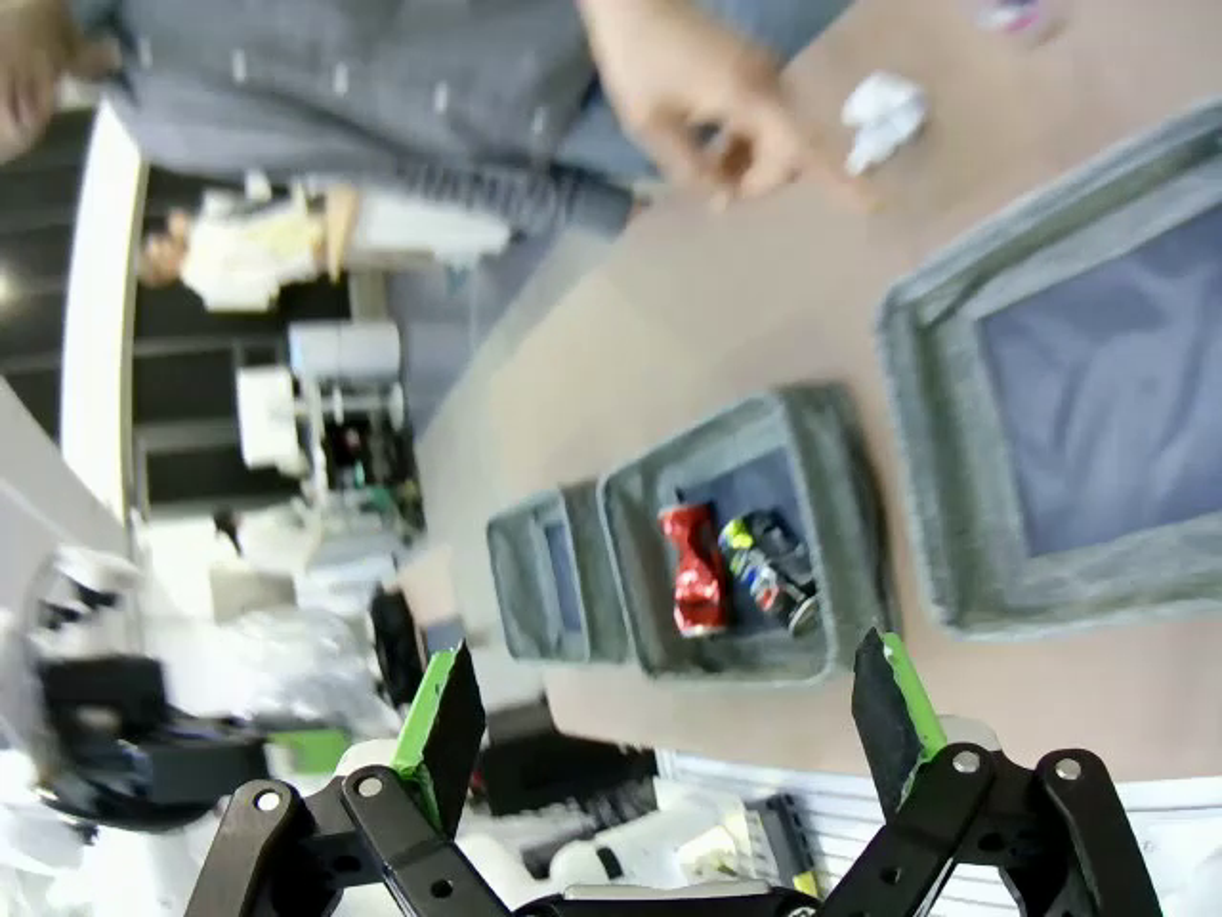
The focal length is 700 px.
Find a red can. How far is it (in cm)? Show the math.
Position in the image: (701, 602)
Edges: (685, 504), (706, 634)
Size in pixels = √((706 - 685)² + (634 - 504)²) = 132 px
Real size ≈ 12.6 cm
Distance = focal length · real size / size in pixels = 700 · 12.6 / 132 = 66.8 cm
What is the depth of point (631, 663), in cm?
87.1
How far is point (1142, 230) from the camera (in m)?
0.291
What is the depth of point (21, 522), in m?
2.609
